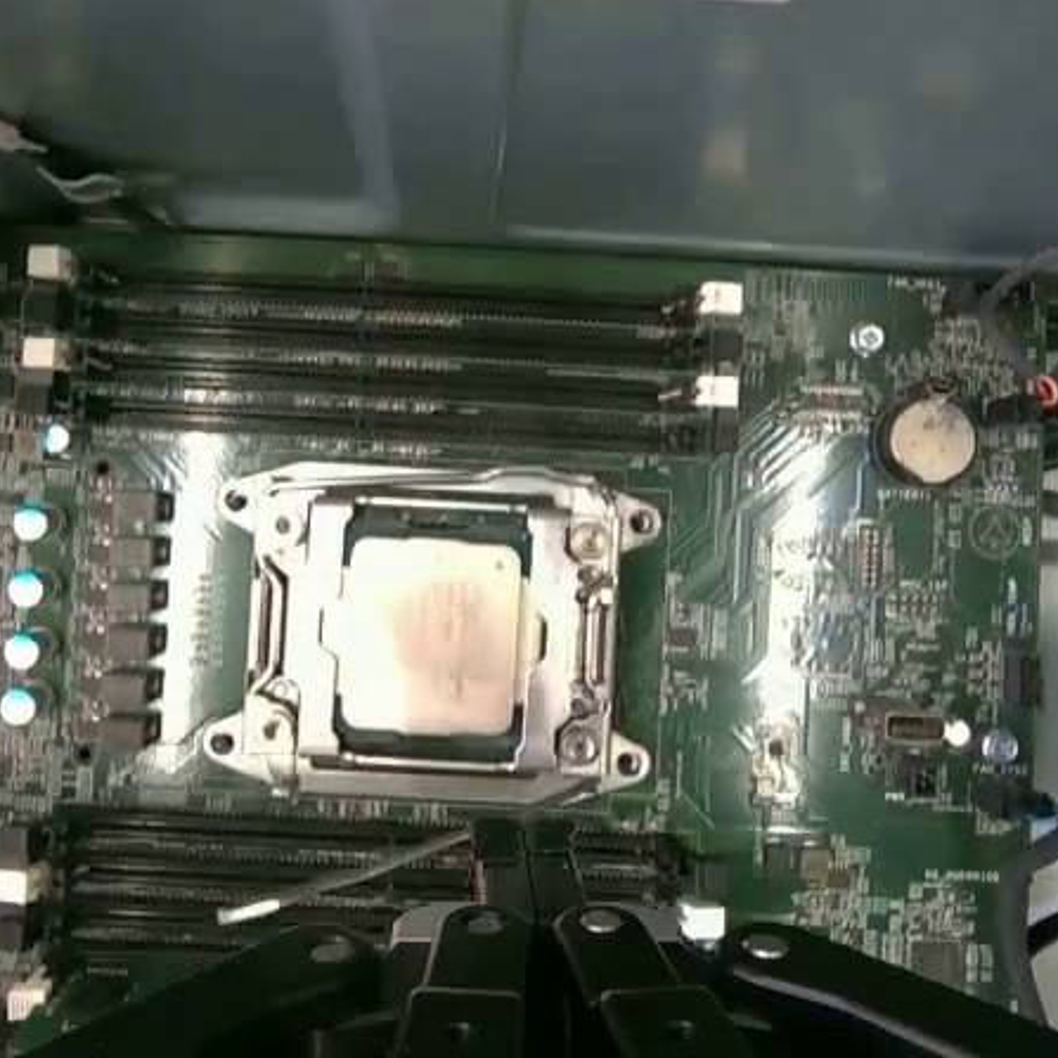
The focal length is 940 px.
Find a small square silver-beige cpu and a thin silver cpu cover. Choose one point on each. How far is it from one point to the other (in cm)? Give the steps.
Small square silver-beige cpu: at (439, 623), depth ≈ 21.0 cm
Thin silver cpu cover: at (592, 635), depth ≈ 21.2 cm
Gap in the image plane ≈ 3.5 cm
Depth gap = 21.2 − 21.0 = 0.2 cm
Straight-line distance = √(gap in the image plane² + depth gap²) = √(3.5² + 0.2²) = 3.5 cm
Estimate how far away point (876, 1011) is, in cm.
9.5
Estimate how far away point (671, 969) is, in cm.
10.4
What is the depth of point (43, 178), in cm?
19.9
